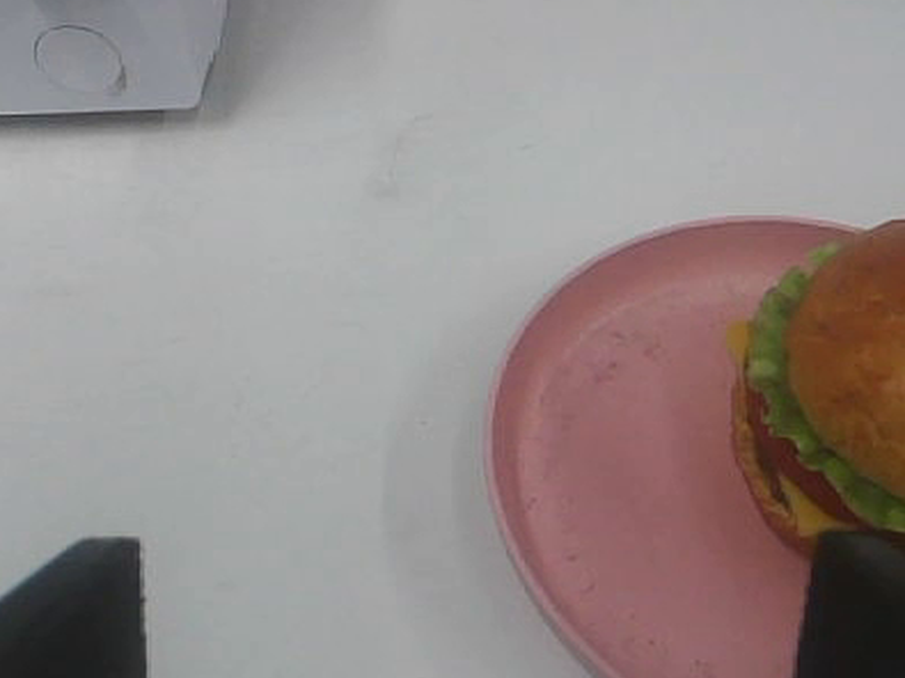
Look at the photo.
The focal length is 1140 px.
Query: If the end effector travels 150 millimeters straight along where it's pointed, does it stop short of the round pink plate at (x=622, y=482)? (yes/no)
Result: yes
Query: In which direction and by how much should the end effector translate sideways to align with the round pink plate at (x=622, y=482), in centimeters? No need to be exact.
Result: 6 centimeters to the right
